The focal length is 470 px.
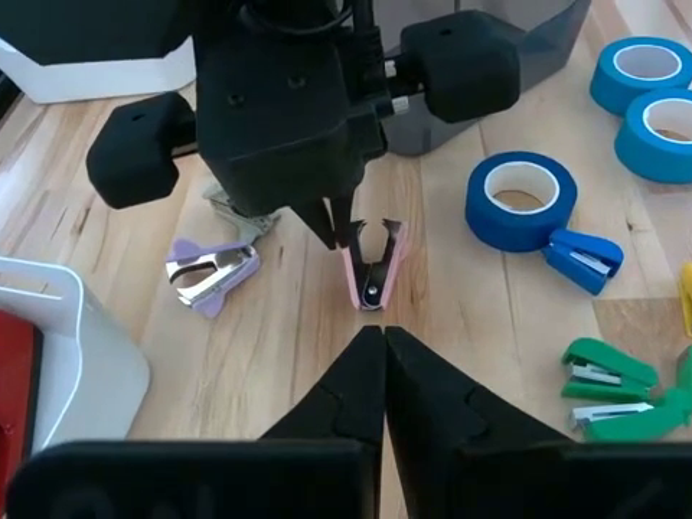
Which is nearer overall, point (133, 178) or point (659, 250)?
point (133, 178)

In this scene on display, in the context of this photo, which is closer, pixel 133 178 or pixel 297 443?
pixel 297 443

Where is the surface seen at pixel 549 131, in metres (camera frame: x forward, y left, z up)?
(0.334, -0.145, 0.091)

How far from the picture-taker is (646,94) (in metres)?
0.306

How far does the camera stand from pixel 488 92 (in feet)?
0.616

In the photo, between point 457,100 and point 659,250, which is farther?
point 659,250

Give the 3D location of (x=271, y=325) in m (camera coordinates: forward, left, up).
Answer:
(0.276, 0.044, -0.039)

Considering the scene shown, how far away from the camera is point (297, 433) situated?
5.9 cm

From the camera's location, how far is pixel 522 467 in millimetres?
42

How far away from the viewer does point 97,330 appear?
0.726ft

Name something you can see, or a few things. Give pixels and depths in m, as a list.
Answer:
- pink staple remover [374, 270]: 0.273 m
- lilac staple remover [214, 271]: 0.296 m

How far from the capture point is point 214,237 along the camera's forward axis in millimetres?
323

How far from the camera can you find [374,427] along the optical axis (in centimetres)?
6.1

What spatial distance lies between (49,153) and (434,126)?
0.333m

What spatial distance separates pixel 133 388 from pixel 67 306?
0.057 m

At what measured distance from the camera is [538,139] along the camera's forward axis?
0.332 metres

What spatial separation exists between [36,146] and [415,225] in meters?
0.353

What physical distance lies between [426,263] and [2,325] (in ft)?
0.807
